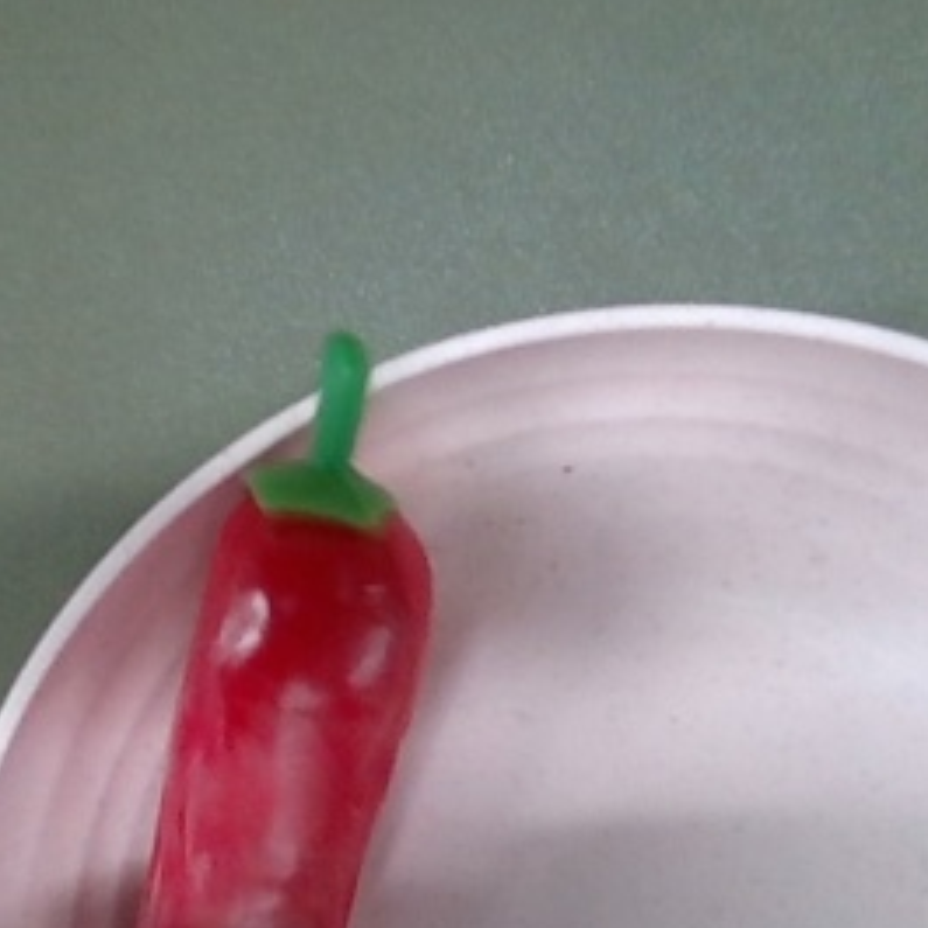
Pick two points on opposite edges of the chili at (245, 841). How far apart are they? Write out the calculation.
True size ≈ 2.8 cm
Edges: (158, 822), (363, 868)
Apparent size = sqrt((363 - 158)^2 + (868 - 822)^2) = 210 px
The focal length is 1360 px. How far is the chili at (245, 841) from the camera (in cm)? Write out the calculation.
Depth = focal length * true size / apparent size = 1360 * 2.8 / 210 = 18.1 cm
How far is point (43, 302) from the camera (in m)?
0.203
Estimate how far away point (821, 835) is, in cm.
18.8
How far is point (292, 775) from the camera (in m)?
0.174
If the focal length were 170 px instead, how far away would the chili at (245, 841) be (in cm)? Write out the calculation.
Depth = focal length * true size / apparent size = 170 * 2.8 / 210 = 2.3 cm
